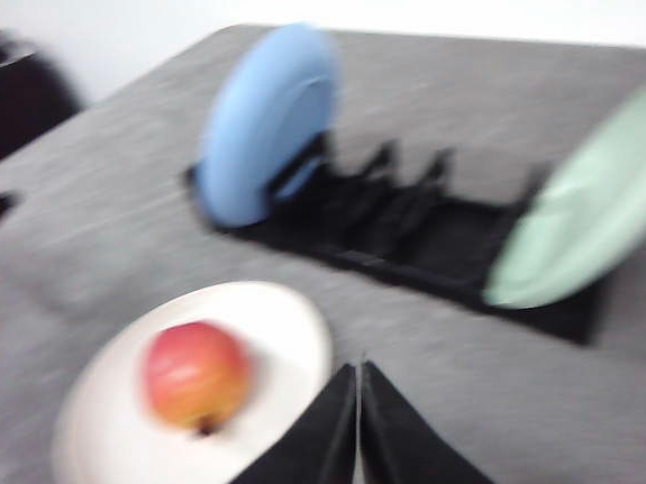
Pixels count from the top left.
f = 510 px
the blue plate at pixel (275, 101) size along longest axis	19.3 centimetres.
